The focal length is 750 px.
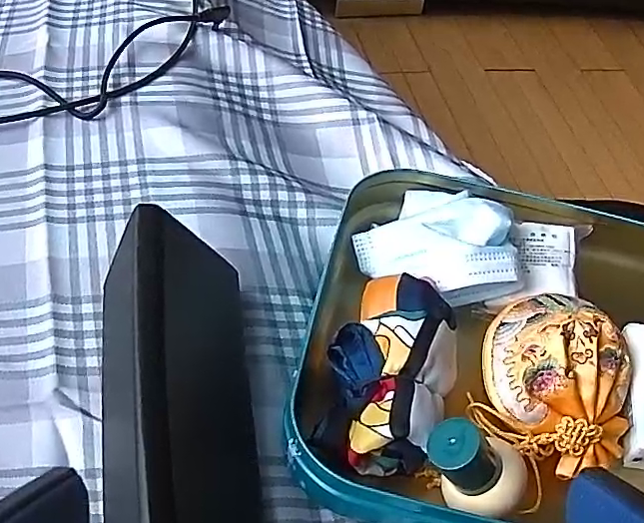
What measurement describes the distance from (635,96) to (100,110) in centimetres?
101.2

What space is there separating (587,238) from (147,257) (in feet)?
0.844

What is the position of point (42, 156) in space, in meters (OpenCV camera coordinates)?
(-0.165, -0.063, 0.416)

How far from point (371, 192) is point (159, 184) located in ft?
0.392

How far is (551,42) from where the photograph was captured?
124.6 centimetres

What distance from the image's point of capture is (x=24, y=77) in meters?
0.455

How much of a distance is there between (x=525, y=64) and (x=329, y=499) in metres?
1.049

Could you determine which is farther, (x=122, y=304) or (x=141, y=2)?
(x=141, y=2)

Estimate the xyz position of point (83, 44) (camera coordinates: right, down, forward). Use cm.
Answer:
(-16.7, -15.3, 49.0)

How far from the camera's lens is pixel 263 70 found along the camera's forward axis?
506 millimetres

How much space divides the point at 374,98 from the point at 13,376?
1.223ft

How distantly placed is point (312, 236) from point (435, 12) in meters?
0.957

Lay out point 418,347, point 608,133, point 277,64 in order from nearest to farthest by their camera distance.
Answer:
point 418,347
point 277,64
point 608,133

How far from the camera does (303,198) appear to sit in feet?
1.422

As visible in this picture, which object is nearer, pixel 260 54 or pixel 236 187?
pixel 236 187

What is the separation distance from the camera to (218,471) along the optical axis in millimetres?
280

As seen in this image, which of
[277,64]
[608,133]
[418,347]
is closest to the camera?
[418,347]

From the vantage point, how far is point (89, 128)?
43.8cm

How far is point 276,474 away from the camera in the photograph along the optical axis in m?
0.313

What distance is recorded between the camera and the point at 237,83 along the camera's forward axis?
1.635 ft

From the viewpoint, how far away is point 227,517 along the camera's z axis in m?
0.270

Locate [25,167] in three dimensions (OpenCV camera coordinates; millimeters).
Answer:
(-175, -57, 415)
